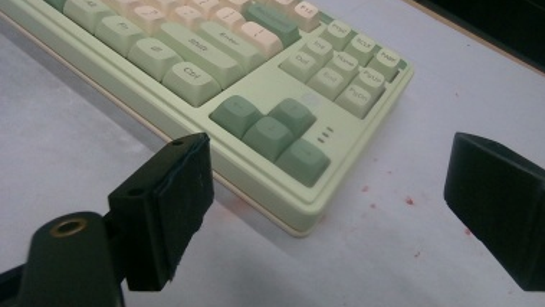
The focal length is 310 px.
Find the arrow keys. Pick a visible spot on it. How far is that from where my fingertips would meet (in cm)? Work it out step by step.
Where the fingertips would meet: at (328, 159), depth ≈ 11.2 cm
Arrow keys: at (273, 137), depth ≈ 13.8 cm
Forward = object depth - fingertip depth = 13.8 - 11.2 = 2.6 cm
Right of the fingertips ≈ -2.2 cm
Down from the fingertips ≈ -0.8 cm
Distance = √(forward² + right² + down²) = √(2.6² + (-2.2)² + (-0.8)²) = 3.5 cm
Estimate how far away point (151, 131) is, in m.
0.155
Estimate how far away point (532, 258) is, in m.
0.069
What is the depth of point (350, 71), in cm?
18.5
